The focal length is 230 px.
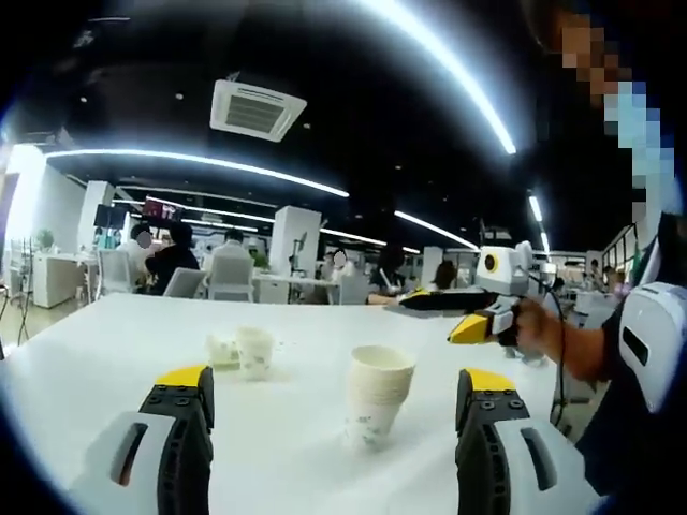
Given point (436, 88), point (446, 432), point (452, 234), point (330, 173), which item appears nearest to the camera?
point (446, 432)

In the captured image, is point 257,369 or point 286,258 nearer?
point 257,369

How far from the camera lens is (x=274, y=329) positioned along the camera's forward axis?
2.257 ft

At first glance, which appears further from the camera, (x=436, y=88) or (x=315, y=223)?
(x=315, y=223)

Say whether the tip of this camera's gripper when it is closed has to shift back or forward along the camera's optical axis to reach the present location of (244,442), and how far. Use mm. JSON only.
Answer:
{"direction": "forward", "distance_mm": 65}

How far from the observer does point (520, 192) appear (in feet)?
9.44

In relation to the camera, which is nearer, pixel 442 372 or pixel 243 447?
pixel 243 447

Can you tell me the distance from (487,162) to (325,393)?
135.02 inches

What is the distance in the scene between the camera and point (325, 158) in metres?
3.21

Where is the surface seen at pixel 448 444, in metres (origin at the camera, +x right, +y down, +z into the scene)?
(0.140, 0.229, 0.203)

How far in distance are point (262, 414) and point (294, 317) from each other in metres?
0.67

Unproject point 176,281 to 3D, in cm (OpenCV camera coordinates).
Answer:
(-122.8, 9.9, 138.3)

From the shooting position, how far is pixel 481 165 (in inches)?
101.67

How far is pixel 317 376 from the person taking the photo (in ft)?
1.36

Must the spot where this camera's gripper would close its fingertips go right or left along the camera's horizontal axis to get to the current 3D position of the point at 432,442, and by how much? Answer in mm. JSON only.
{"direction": "right", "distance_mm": 122}

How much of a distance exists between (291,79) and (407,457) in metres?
2.54

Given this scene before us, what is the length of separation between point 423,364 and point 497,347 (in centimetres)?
36.5

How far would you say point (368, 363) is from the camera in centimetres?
24.7

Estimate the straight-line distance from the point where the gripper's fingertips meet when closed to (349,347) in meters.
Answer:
0.52

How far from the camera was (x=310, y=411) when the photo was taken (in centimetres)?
28.5

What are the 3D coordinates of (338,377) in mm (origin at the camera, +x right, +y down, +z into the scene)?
(-3, 217, 418)

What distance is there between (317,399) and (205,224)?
250.77 inches

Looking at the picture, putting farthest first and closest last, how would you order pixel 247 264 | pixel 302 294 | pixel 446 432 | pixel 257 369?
1. pixel 302 294
2. pixel 247 264
3. pixel 257 369
4. pixel 446 432

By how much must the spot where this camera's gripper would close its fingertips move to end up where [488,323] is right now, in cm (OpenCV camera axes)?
(16.8, 1.1, 8.4)

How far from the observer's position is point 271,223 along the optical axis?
6.25 metres

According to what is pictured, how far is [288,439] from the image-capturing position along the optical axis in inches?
8.42

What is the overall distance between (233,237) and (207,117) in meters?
1.68
